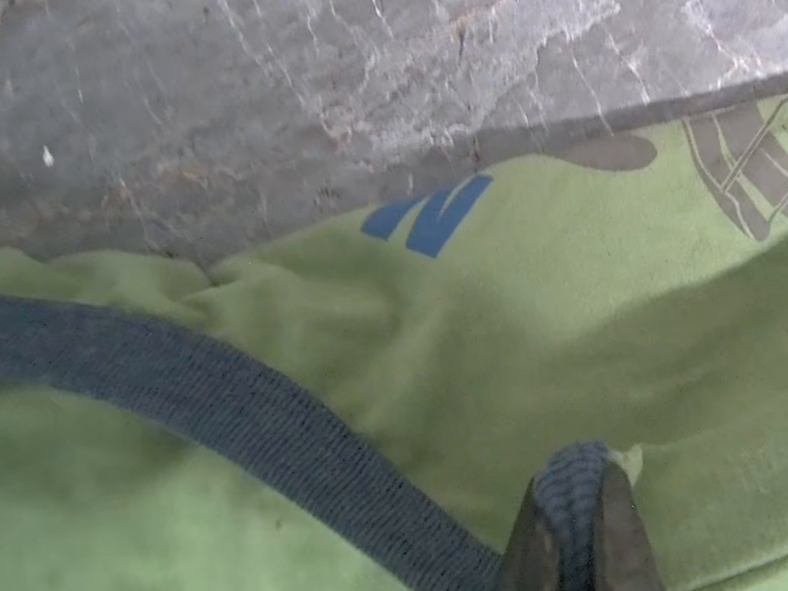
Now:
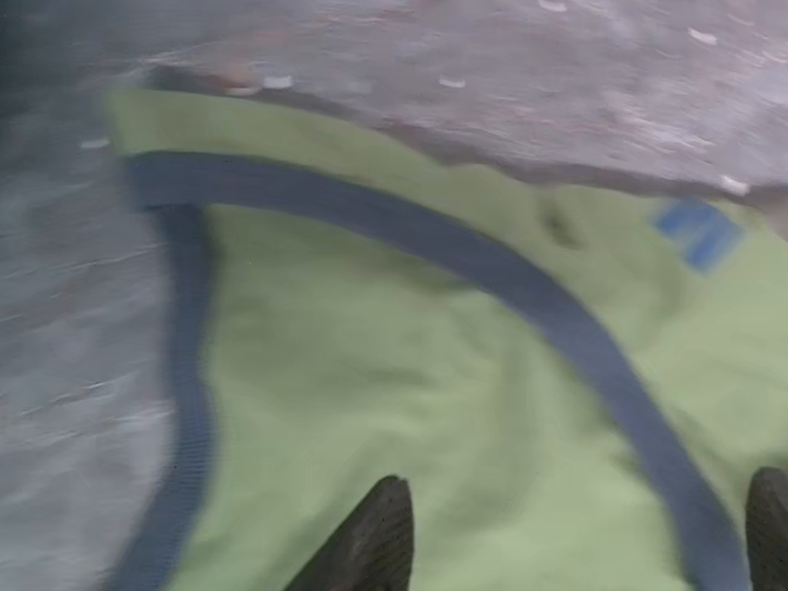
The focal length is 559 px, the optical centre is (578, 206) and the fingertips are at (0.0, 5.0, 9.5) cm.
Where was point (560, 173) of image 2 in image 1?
[242, 244]
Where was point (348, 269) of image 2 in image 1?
out of view
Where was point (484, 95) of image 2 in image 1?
[100, 161]
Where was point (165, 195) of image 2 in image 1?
out of view
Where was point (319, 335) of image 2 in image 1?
out of view
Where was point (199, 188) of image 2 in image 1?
out of view
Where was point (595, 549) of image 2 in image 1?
out of view
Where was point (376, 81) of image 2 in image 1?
out of view
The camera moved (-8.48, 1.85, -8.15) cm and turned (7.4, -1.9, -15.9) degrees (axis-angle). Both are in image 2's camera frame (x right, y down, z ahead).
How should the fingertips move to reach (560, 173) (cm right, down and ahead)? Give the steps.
In image 1: (242, 244)
Lens distortion: small
Without the rotation = (242, 244) rotated by (-7.4, 1.9, 15.9) degrees = (257, 225)
Parallax in x = 257 − 560 = -303 px
Pixels from centre = 257 − 578 = -321 px
Depth = (focal length × move right − pixels from centre × move ahead) / parallax = (559 × (-8.48) − (-321) × (-8.15)) / (-303) = (-4740.32 − 2616.15) / (-303) = -7356.47 / (-303) = 24.3 cm
Right of the camera = (x − centre x) × depth / focal length = (560 − 578) × 24.3 / 559 = -0.8 cm
Down from the camera = (y − centre y) × depth / focal length = (173 − 206) × 24.3 / 559 = -1.4 cm
From the fingertips = (right, down, depth) − fingertips = (-0.8, -1.4, 24.3) − (0.0, 5.0, 9.5) = (-0.8, -6.4, 14.8) cm
Would the fingertips close on that exact spot? no
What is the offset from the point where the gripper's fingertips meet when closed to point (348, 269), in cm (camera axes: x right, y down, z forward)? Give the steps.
In image 1: out of view, so can't triangulate
Depth by eye ≈ 22.4 cm
Right of the camera = (x − centre x) × depth / focal length = (348 − 578) × 22.4 / 559 = -9.2 cm
Down from the camera = (y − centre y) × depth / focal length = (269 − 206) × 22.4 / 559 = 2.5 cm
From the fingertips = (right, down, depth) − fingertips = (-9.2, 2.5, 22.4) − (0.0, 5.0, 9.5) = (-9.2, -2.5, 12.9) cm
Would the fingertips close on that exact spot? no
